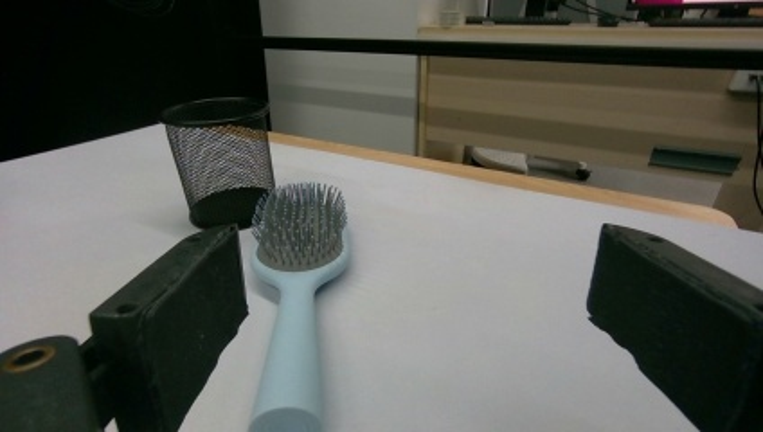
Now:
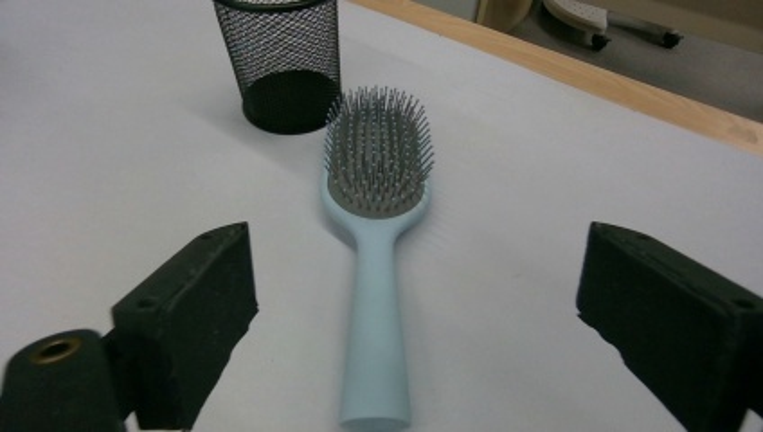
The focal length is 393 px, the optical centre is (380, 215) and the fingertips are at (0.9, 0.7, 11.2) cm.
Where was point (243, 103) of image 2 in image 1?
[190, 213]
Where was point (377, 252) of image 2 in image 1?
[297, 294]
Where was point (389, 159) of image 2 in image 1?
[310, 226]
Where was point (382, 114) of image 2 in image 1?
[303, 197]
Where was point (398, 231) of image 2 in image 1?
[319, 281]
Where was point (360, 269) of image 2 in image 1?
[280, 309]
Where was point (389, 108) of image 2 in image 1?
[311, 194]
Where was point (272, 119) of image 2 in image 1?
[214, 220]
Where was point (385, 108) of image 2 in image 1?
[307, 194]
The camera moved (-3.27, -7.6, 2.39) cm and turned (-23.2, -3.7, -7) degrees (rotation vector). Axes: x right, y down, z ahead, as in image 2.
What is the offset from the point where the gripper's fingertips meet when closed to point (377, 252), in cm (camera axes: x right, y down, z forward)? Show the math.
In image 1: (297, 294)
Lens distortion: small
With the camera's turn undone = (297, 294) rotated by (23.2, 3.7, 7) degrees = (324, 124)
Disparity in y = 124 - 252 = -128 px
Pixels from centre = 124 - 215 = -91 px
Depth = (focal length · move down - pixels from centre · move ahead) / disparity = (393 · (-7.6) - (-91) · 2.39) / (-128) = (-2986.8 - (-217.49)) / (-128) = -2769.31 / (-128) = 21.6 cm
Right of the camera = (x - centre x) · depth / focal length = (377 - 380) · 21.6 / 393 = -0.2 cm
Down from the camera = (y - centre y) · depth / focal length = (252 - 215) · 21.6 / 393 = 2.0 cm
From the fingertips = (right, down, depth) - fingertips = (-0.2, 2.0, 21.6) - (0.9, 0.7, 11.2) = (-1.1, 1.3, 10.4) cm
Between the fingers? no
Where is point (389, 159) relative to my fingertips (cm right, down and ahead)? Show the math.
In image 1: (310, 226)
Lens distortion: small
With the camera's turn undone = (310, 226) rotated by (23.2, 3.7, 7) degrees = (341, 52)
Disparity in y = 52 - 159 = -107 px
Pixels from centre = 52 - 215 = -163 px
Depth = (focal length · move down - pixels from centre · move ahead) / disparity = (393 · (-7.6) - (-163) · 2.39) / (-107) = (-2986.8 - (-389.57)) / (-107) = -2597.23 / (-107) = 24.3 cm
Right of the camera = (x - centre x) · depth / focal length = (389 - 380) · 24.3 / 393 = 0.6 cm
Down from the camera = (y - centre y) · depth / focal length = (159 - 215) · 24.3 / 393 = -3.5 cm
From the fingertips = (right, down, depth) - fingertips = (0.6, -3.5, 24.3) - (0.9, 0.7, 11.2) = (-0.3, -4.2, 13.1) cm
Between the fingers? no
